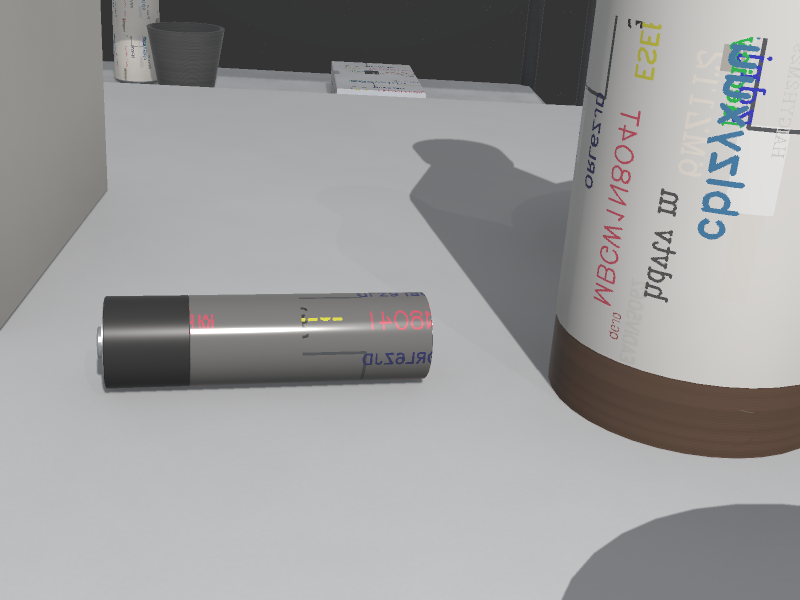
Guess how far the battery at (263, 338) is from the lens. Measure in centimeters. Round it. Don't use digits.
=> Twenty centimetres.
What's the 3D distance the battery at (263, 338) to the spot at pixel (39, 248) (centimeters)? Round it. Don't use digits.
=> Eight centimetres.
What's the range from the camera to the spot at pixel (779, 272) (centimeters)? Round it. Don't use digits.
=> Nineteen centimetres.
How far is the spot at pixel (613, 41) from me, looking through this camera (centimeters)? Round it. Don't use digits.
=> Nineteen centimetres.
Less than 25 centimetres between the lens and the spot at pixel (125, 365)? Yes or no?
=> Yes.
